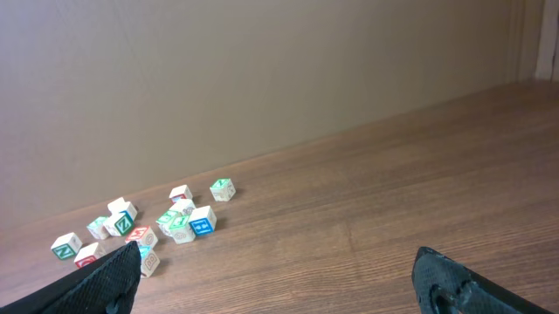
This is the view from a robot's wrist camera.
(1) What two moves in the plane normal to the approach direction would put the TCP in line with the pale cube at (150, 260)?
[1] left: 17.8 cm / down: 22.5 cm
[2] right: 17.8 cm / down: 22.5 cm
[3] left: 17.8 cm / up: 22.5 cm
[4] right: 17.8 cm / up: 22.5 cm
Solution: [1]
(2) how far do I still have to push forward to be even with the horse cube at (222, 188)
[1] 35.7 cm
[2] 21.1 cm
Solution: [1]
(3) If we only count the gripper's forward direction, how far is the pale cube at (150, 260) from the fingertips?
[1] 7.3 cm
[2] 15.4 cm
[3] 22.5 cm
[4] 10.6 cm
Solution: [3]
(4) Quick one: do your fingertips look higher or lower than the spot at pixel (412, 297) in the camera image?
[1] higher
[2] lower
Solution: [1]
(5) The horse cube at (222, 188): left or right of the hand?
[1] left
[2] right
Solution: [1]
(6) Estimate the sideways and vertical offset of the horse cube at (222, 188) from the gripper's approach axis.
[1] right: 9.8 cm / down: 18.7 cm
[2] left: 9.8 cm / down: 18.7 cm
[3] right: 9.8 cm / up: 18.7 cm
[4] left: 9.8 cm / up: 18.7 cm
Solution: [2]
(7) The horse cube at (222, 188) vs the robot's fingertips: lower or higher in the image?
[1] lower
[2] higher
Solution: [2]
